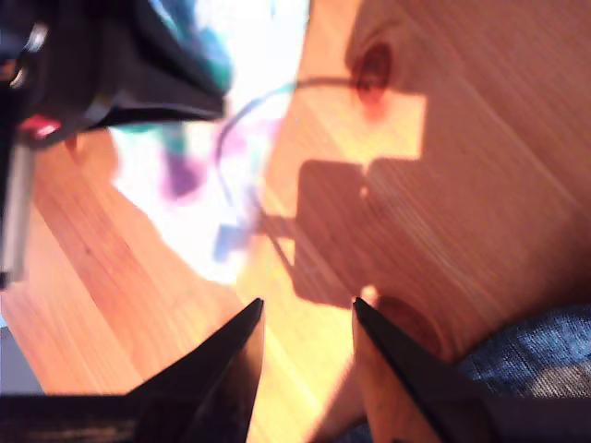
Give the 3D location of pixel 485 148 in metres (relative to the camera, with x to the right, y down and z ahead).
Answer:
(0.071, -0.028, 0.163)

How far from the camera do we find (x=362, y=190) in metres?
0.185

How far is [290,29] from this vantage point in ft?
0.624

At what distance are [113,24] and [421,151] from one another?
12.0cm

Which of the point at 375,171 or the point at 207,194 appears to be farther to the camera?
the point at 207,194

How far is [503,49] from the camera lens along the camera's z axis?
157mm

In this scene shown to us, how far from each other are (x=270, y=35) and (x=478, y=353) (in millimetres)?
164

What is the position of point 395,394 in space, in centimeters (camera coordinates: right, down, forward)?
(2.0, 3.7, 8.9)

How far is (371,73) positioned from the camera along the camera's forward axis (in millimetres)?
178

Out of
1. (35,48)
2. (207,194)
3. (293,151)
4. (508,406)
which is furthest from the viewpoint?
(207,194)

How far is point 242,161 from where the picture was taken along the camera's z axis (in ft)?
0.683

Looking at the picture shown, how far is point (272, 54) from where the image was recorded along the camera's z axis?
0.195 m

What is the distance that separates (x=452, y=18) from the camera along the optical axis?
16.3 cm

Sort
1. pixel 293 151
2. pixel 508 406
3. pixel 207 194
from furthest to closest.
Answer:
pixel 207 194 → pixel 293 151 → pixel 508 406

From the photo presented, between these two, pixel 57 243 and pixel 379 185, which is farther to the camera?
pixel 57 243

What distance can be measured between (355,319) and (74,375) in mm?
239

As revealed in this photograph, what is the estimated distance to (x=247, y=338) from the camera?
0.102 m

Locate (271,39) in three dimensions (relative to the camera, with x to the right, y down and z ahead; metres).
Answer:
(-0.013, -0.084, 0.194)

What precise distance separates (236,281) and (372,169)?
9.1cm

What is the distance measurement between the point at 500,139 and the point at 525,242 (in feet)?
0.132

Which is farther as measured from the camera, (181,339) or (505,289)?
(181,339)

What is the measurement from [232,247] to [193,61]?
9.0cm

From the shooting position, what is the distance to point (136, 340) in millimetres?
250
